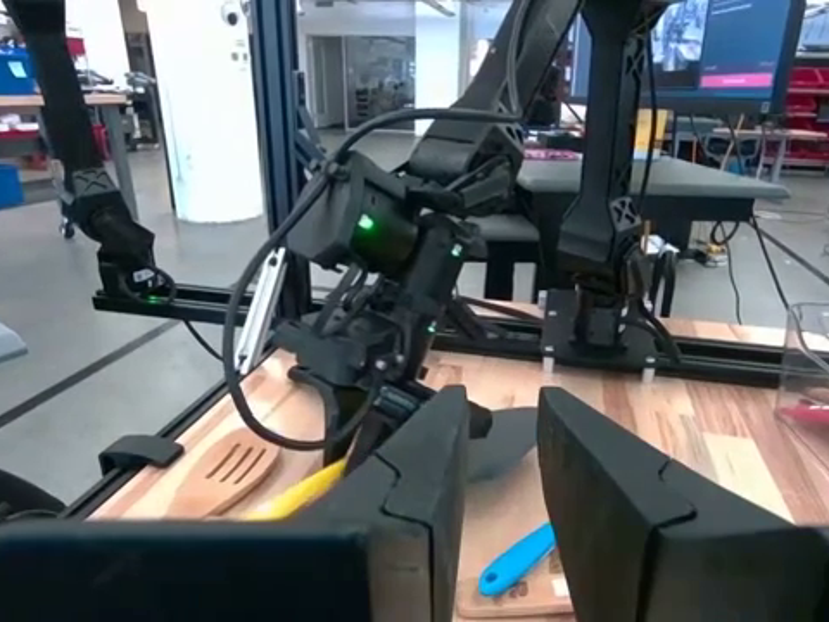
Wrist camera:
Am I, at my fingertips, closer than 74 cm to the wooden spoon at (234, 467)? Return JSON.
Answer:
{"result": true}
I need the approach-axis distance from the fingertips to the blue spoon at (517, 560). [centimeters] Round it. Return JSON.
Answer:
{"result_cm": 17}
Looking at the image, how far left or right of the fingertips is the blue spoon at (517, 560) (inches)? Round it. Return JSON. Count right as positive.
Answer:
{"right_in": 1}
